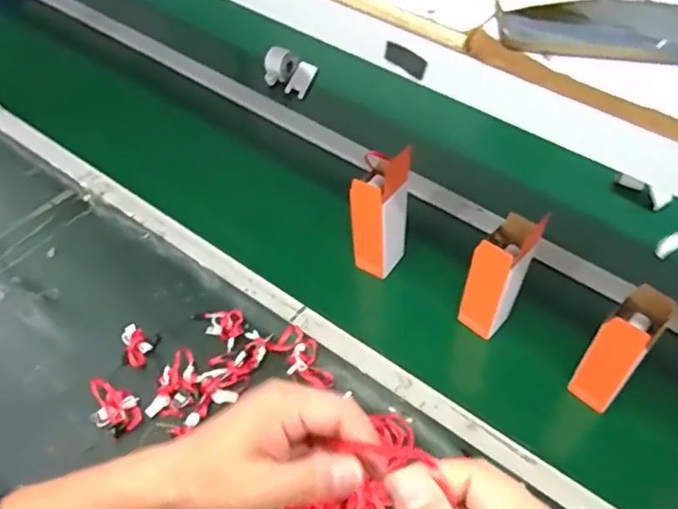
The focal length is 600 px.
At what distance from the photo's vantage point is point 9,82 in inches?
56.43

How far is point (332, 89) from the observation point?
127.3cm

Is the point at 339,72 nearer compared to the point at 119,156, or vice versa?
the point at 339,72

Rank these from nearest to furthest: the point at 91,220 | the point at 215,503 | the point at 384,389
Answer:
1. the point at 215,503
2. the point at 384,389
3. the point at 91,220

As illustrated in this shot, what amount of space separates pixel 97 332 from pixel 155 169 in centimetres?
61.3

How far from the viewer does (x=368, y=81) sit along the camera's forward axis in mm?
1198

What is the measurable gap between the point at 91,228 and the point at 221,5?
0.842 m

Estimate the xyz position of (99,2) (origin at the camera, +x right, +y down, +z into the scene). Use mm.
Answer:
(-711, -751, 1857)

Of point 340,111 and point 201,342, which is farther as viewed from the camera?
point 340,111

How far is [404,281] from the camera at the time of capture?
1.129 meters

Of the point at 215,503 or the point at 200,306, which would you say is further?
the point at 200,306

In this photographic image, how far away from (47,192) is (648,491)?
116.6 centimetres

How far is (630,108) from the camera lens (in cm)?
39.4

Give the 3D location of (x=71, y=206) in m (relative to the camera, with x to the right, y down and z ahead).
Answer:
(-0.480, -0.087, 1.126)

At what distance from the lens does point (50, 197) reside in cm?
119.8

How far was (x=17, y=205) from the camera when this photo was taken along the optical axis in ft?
3.939

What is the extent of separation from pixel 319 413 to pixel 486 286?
506mm

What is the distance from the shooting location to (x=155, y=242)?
1054 millimetres

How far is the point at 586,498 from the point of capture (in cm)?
72.3

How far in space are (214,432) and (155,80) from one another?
1247 millimetres

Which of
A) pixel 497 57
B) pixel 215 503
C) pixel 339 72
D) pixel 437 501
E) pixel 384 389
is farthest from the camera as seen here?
pixel 339 72

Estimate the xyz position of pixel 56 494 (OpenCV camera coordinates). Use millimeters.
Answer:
(-165, 141, 368)

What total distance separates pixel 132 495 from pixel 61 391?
616mm
